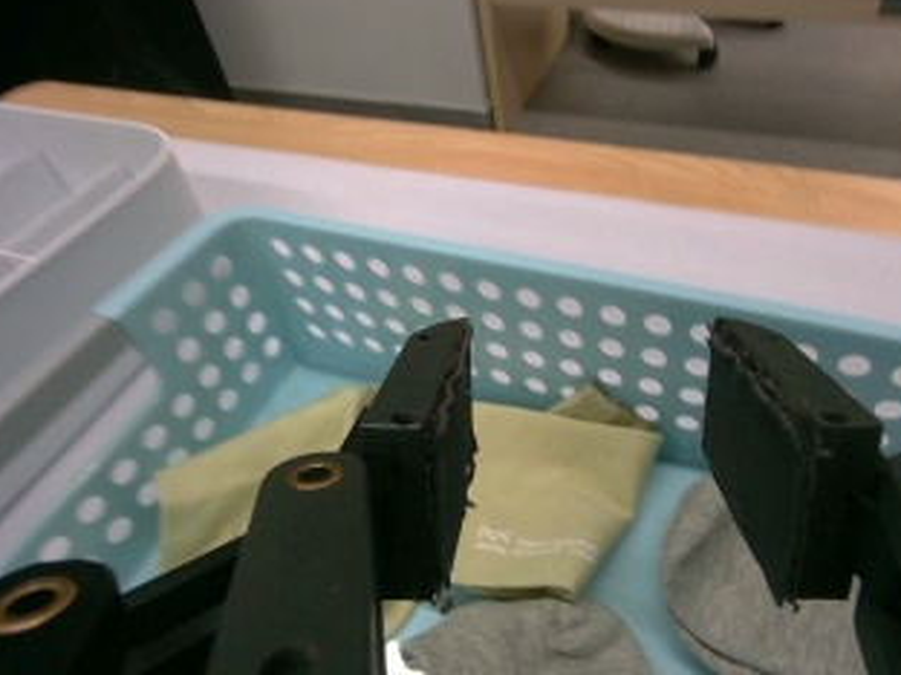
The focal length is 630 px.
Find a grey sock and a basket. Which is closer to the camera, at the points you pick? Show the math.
Grey sock: at (547, 636), depth ~ 17.9 cm
Basket: at (270, 312), depth ~ 26.8 cm
Comparison: 17.9 < 26.8
Closer to the camera: grey sock
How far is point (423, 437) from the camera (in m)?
0.071
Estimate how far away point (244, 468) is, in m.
0.229
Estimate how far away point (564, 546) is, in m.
0.201
